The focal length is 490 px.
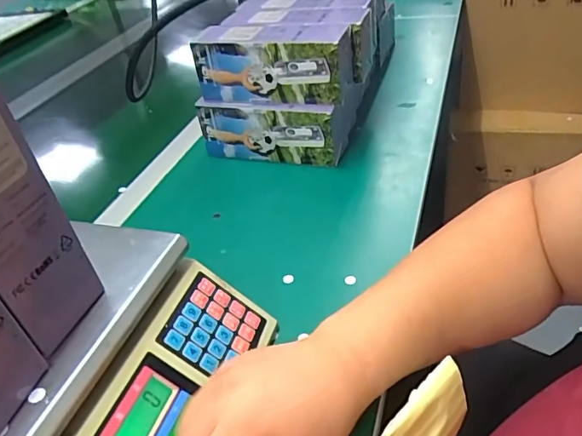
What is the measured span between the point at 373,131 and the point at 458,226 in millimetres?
307

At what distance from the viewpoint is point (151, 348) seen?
37.0cm

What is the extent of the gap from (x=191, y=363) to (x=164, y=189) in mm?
323

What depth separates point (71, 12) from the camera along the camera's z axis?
5.753 ft

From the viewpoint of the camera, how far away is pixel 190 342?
38.9 centimetres

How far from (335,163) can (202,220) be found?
0.185 m

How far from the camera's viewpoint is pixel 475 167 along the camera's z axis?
130.7cm

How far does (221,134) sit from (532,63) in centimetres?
95.6

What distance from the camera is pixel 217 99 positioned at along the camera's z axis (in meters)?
0.658

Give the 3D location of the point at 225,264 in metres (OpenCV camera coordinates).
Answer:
(-0.071, 0.050, 0.538)

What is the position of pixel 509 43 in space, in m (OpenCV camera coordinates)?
(0.536, -0.428, 1.191)

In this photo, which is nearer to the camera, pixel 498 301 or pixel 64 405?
pixel 64 405

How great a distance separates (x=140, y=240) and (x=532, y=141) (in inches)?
44.51

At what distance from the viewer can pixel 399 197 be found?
0.586 meters

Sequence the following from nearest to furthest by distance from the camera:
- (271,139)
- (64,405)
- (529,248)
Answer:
1. (64,405)
2. (529,248)
3. (271,139)

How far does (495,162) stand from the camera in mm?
1281

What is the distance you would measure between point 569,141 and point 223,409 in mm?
1243

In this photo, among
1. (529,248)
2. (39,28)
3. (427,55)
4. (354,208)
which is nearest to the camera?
(529,248)

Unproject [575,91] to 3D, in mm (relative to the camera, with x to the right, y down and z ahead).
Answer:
(772, -343, 1314)

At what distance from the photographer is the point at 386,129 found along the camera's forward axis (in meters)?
0.700

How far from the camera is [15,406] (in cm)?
30.4

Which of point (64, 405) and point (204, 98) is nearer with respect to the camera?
point (64, 405)

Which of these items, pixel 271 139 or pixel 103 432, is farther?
pixel 271 139
